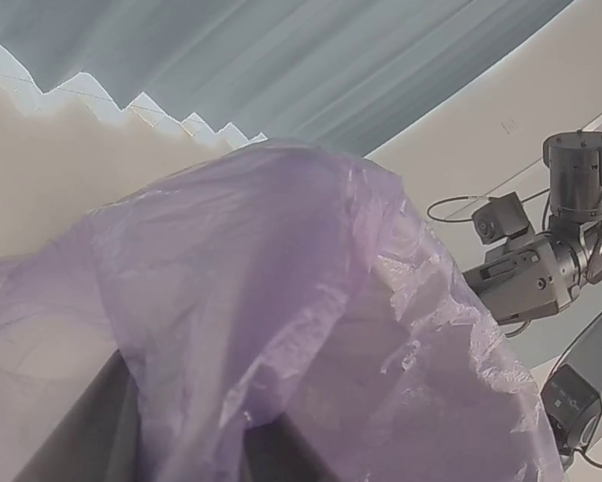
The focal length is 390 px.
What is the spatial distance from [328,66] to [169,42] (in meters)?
0.587

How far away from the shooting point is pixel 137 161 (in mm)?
770

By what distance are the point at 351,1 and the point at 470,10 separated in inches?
26.73

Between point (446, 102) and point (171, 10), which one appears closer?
point (171, 10)

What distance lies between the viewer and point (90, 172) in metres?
0.632

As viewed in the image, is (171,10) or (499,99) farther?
(499,99)

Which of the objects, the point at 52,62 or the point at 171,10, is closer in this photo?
the point at 52,62

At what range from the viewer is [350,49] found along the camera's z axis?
42.66 inches

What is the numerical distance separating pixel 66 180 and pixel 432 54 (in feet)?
4.658

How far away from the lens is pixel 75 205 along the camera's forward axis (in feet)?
1.875

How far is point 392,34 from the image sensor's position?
44.23 inches

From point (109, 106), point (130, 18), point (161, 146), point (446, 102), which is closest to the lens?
point (130, 18)

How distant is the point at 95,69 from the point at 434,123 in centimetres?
208.1

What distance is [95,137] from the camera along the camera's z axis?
0.678 metres

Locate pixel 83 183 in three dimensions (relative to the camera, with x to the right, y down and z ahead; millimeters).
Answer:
(-381, -92, 606)

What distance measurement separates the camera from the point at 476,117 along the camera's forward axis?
2.219 meters

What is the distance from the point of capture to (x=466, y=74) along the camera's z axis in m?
1.961

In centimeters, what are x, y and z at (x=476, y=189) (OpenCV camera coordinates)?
(103.6, -26.2, 229.8)

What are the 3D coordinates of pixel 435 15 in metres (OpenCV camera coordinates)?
(0.481, -0.689, 1.145)

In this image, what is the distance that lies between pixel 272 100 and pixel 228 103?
0.178 meters

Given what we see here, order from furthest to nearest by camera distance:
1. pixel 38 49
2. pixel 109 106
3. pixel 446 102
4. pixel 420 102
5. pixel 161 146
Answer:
pixel 446 102, pixel 420 102, pixel 161 146, pixel 109 106, pixel 38 49

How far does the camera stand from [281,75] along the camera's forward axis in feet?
3.357

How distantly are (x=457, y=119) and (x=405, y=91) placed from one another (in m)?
0.734
